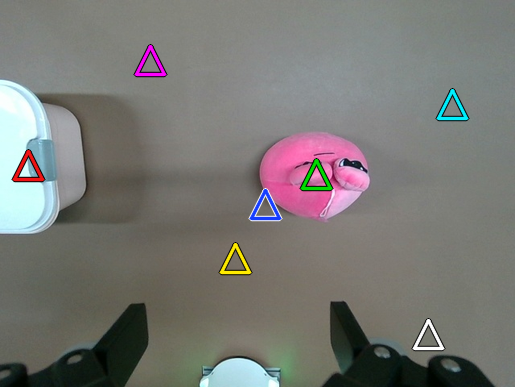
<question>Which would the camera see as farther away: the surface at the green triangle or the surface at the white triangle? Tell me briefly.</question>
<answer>It's the surface at the white triangle.</answer>
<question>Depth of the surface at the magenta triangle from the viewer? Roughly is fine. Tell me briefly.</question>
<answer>Approximately 59 cm.</answer>
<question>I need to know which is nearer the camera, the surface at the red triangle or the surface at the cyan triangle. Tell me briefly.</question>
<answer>The surface at the red triangle, by the look of it.</answer>
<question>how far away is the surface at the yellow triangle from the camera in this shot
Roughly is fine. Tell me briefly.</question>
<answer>I'd say 67 cm.</answer>
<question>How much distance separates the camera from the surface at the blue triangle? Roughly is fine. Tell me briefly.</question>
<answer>The depth is 64 cm.</answer>
